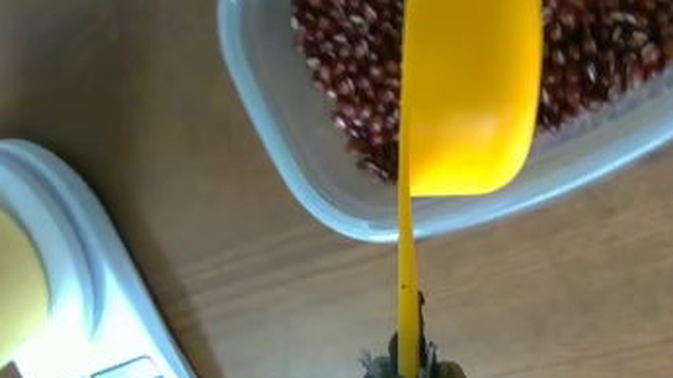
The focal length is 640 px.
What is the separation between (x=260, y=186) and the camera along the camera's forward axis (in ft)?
1.115

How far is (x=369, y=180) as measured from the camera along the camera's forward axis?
0.237m

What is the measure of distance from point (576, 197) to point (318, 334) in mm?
164

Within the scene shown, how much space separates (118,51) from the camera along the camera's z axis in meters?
0.370

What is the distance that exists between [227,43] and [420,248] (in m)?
0.131

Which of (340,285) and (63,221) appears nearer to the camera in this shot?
(340,285)

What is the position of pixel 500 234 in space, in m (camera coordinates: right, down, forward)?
(0.072, 0.020, 0.271)

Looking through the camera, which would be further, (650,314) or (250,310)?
(250,310)

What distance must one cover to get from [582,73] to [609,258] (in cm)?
8.9

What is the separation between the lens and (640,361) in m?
0.252

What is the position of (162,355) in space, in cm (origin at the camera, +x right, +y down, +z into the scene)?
(-10.0, 9.8, 39.6)

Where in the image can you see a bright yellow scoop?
(471, 65)

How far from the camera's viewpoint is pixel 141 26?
35.4cm

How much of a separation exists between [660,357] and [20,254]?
0.341 metres

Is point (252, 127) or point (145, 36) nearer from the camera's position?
point (252, 127)

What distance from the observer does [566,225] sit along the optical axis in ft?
0.828

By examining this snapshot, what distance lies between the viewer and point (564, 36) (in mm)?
197

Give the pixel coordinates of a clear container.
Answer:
(254, 43)

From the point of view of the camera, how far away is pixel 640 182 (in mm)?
231
